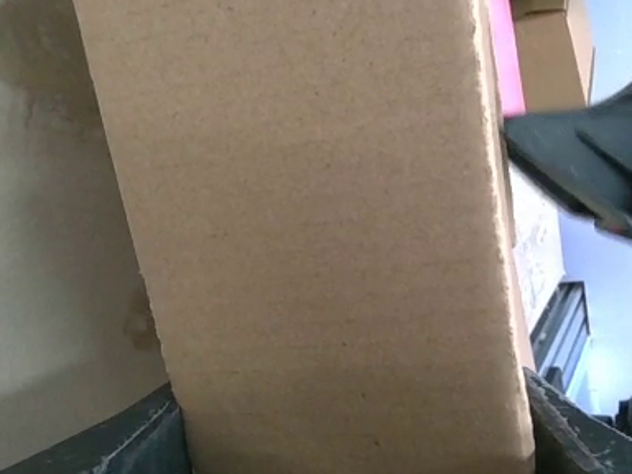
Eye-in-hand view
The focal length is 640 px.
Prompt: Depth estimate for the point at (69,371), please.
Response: Looks like 18.0 centimetres.

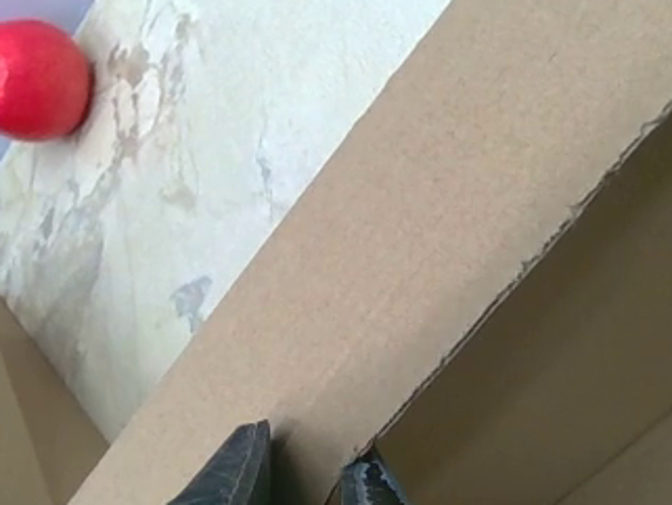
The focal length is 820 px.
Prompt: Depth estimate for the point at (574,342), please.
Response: Looks like 23.6 centimetres.

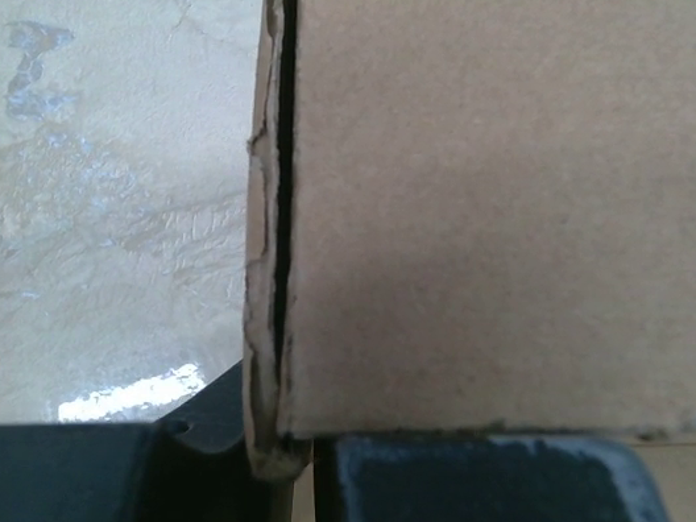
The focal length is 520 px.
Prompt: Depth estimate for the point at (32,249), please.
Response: Looks like 22.1 centimetres.

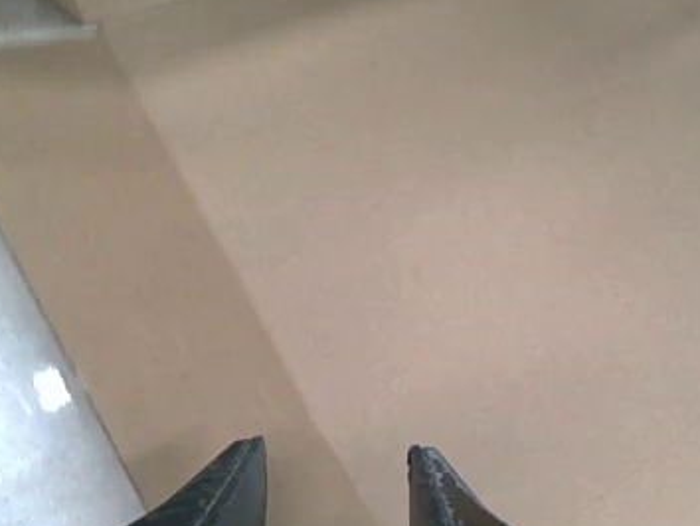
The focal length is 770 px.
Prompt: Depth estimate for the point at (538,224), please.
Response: Looks like 23.6 centimetres.

